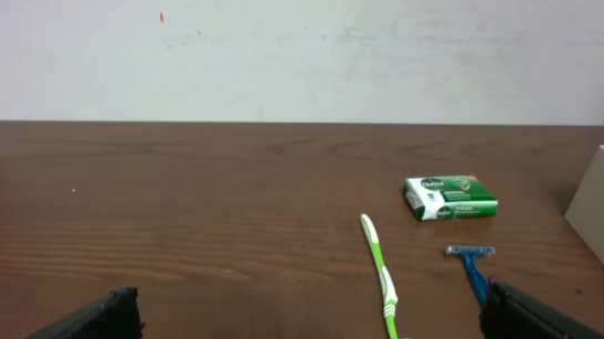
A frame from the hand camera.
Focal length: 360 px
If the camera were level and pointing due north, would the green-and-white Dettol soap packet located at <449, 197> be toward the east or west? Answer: east
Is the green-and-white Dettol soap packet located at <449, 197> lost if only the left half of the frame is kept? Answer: yes
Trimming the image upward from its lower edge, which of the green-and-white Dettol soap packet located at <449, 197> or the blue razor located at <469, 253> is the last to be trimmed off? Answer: the green-and-white Dettol soap packet
